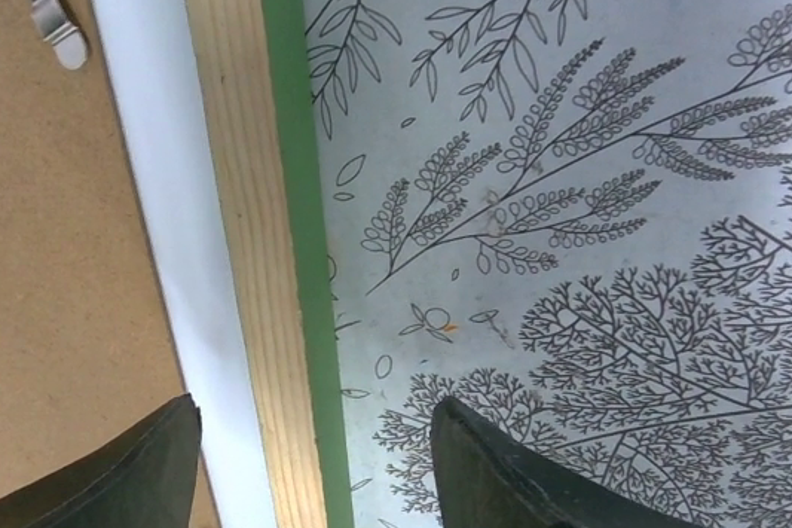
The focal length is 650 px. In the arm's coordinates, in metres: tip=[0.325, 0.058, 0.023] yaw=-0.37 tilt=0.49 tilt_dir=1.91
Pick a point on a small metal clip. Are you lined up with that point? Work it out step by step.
Small metal clip: at (58, 30)
Spot straight below the gripper: (329, 383)
Error right in the picture ≈ -0.060 m
Error up in the picture ≈ 0.079 m
Picture right, in the arm's axes = (cos(yaw), sin(yaw)) = (cos(-0.37), sin(-0.37)) = (0.932, -0.362)
Picture up, in the arm's axes = (-sin(yaw), cos(yaw)) = (0.362, 0.932)
Move = error right × picture right + error up × picture up = -0.060 × (0.932, -0.362) + 0.079 × (0.362, 0.932) = (-0.027, 0.095) m
Target = tip + move = (0.325, 0.058) + (-0.027, 0.095) = (0.298, 0.153) m
Distance to move = √((-0.027)² + 0.095²) = 0.099 m
Lined up (within 0.02 m)? 0.099 ≥ 0.02, so no
